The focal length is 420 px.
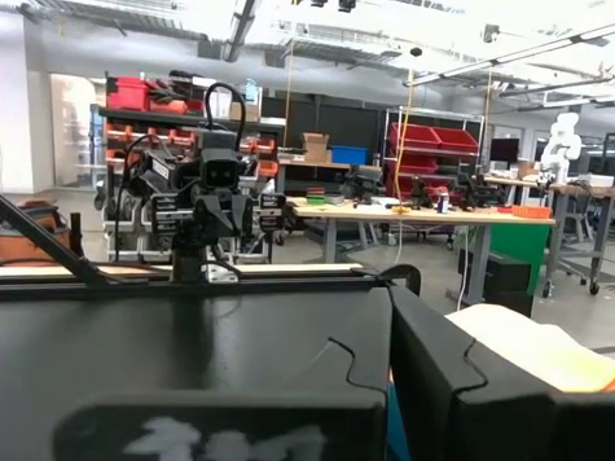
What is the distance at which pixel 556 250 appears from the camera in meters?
3.159

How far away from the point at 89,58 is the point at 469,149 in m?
4.637

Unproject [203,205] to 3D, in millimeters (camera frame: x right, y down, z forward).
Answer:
(-137, -34, 580)

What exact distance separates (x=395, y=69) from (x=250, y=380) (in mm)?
5290

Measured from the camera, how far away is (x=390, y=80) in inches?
204.33

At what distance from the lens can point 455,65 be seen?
5.065m

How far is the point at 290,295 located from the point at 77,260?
1.137 ft

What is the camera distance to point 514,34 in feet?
15.465

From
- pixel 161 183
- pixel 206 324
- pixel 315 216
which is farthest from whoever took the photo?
pixel 315 216

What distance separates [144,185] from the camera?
2.878ft

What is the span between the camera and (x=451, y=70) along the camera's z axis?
500.4 centimetres

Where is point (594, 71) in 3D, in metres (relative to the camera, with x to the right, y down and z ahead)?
(3.515, -1.943, 4.807)

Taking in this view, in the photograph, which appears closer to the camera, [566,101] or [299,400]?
[299,400]

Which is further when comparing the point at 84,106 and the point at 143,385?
the point at 84,106

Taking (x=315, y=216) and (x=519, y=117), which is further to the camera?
(x=519, y=117)

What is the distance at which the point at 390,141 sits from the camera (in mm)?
4748

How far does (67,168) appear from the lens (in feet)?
17.229

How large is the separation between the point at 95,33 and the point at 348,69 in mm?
3025

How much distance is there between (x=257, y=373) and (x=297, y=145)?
13.921 feet

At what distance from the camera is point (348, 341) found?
74 millimetres

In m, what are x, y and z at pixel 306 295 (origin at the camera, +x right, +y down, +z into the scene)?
(0.000, 0.118, 0.763)

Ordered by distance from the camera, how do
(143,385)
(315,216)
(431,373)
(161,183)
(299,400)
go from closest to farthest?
(299,400) → (431,373) → (143,385) → (161,183) → (315,216)

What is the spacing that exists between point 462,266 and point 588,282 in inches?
48.77
